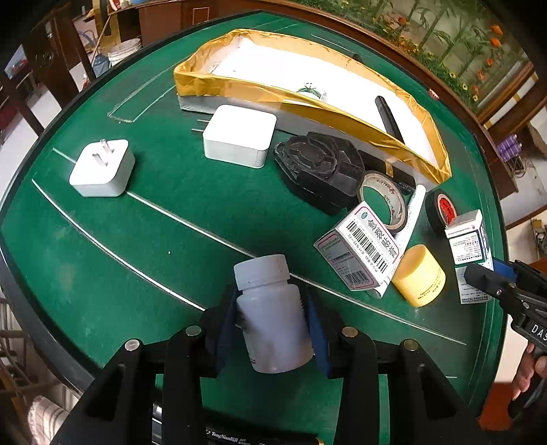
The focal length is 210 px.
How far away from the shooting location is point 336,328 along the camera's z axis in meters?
0.080

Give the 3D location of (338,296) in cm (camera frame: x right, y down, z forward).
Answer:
(4.8, 4.4, 14.0)

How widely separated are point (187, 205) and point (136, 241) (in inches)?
1.78

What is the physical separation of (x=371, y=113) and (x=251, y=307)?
0.271 meters

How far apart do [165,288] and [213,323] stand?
0.056 m

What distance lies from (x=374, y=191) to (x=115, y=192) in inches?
8.56

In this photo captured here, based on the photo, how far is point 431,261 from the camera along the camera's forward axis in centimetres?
12.1

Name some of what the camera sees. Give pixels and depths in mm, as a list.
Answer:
- barcode box (358, 249): 114 mm
- white pill bottle (273, 314): 96 mm

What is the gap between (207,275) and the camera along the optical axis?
128 mm

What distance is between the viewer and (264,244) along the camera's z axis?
142mm

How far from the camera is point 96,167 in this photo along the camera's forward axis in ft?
0.352

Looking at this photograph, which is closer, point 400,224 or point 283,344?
point 283,344

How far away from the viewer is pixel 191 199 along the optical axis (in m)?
0.142

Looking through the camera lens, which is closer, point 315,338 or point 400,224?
point 315,338

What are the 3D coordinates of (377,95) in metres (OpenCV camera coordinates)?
(0.163, -0.213, 0.237)

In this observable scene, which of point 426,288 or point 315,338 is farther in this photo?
point 426,288

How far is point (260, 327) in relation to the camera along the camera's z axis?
3.75 inches

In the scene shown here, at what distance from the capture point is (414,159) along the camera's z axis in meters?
0.155
